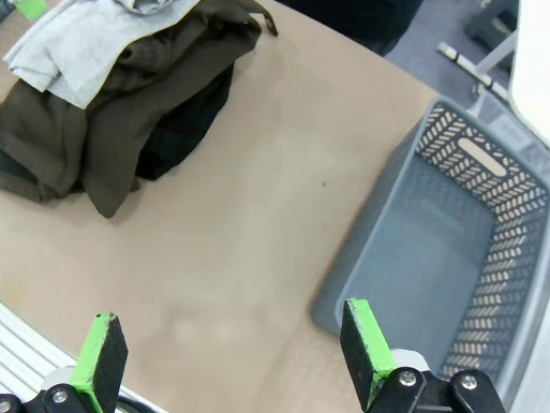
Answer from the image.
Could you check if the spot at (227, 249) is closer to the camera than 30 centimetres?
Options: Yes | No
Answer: No
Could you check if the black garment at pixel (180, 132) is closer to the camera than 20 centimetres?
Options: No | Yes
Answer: No
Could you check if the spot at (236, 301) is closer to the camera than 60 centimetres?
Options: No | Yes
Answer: Yes
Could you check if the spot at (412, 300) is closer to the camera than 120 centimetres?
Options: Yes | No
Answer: Yes
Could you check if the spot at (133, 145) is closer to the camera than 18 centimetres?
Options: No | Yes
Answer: No
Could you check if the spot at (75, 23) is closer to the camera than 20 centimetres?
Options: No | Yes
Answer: No
